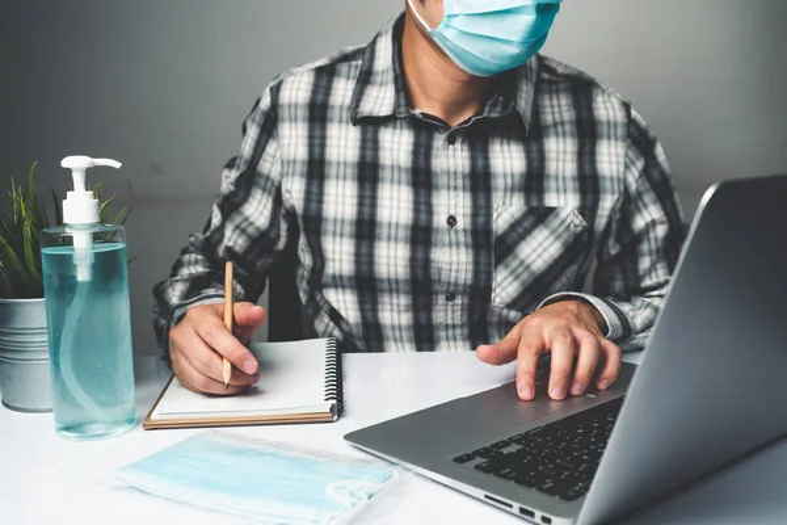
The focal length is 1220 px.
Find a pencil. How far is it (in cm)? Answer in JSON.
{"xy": [227, 318], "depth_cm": 94.1}
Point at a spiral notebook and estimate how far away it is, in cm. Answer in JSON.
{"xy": [269, 399], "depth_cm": 91.7}
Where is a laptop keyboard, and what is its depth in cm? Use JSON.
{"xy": [551, 453], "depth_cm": 78.0}
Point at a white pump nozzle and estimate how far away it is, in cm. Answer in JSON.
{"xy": [83, 210], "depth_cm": 82.9}
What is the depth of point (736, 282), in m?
0.675
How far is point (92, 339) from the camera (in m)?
0.847
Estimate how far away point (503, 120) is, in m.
1.268
